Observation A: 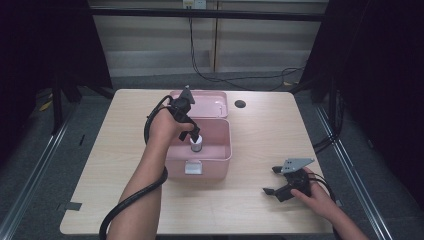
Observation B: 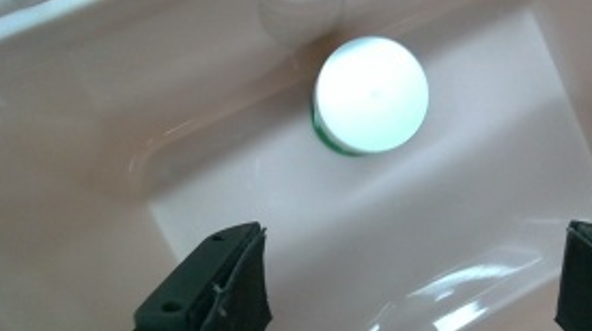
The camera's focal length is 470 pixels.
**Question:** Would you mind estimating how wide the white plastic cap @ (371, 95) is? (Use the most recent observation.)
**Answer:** 1.6 in

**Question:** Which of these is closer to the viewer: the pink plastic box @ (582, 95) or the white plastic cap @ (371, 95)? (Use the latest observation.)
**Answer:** The white plastic cap

